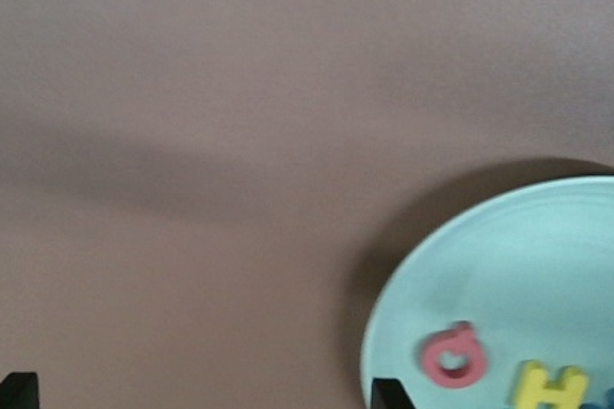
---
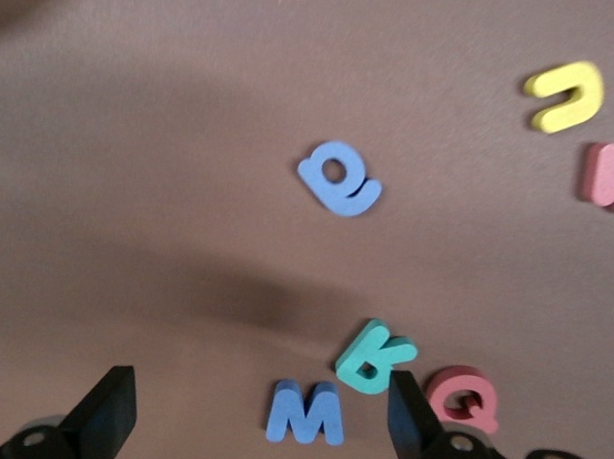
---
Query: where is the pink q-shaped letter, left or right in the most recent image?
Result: right
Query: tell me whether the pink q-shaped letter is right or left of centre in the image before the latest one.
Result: right
